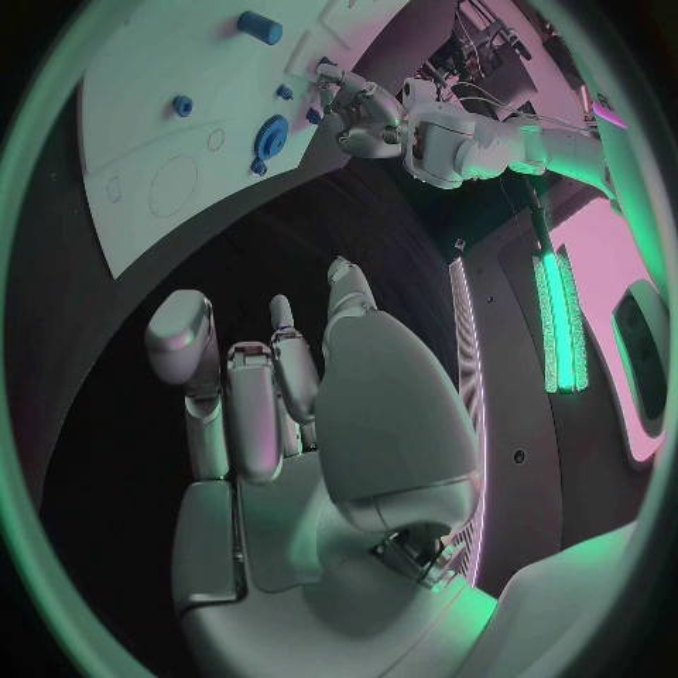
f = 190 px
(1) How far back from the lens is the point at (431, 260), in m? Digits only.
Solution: 2.04
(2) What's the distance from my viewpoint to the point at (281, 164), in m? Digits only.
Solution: 0.31
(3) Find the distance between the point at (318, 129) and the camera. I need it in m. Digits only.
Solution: 0.31
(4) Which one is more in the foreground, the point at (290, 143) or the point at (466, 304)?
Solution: point at (290, 143)
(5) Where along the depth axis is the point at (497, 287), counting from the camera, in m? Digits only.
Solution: 1.58
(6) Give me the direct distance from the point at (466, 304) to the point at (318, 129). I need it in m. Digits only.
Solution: 2.19
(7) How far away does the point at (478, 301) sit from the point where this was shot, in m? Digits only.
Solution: 1.75
